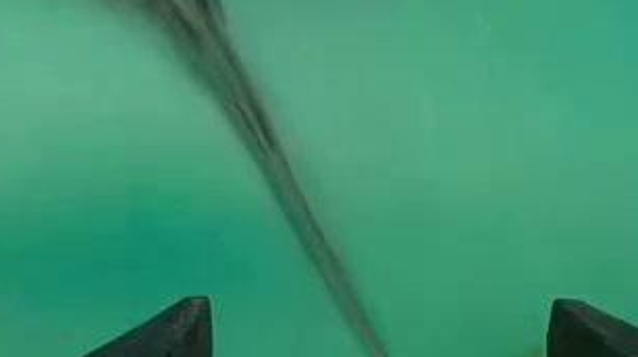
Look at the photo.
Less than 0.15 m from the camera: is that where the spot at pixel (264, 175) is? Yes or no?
No.

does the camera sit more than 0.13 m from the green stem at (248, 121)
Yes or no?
Yes.

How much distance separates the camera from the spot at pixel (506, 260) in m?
About 0.255 m.

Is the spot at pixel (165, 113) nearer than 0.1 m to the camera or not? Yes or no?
No.

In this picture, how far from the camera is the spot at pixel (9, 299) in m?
Maybe 0.205 m.

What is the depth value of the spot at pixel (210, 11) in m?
0.221 m from the camera.

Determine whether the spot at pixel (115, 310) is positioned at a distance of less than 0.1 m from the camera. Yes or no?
No.

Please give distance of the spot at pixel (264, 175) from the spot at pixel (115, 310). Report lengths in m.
Roughly 0.066 m in a straight line.

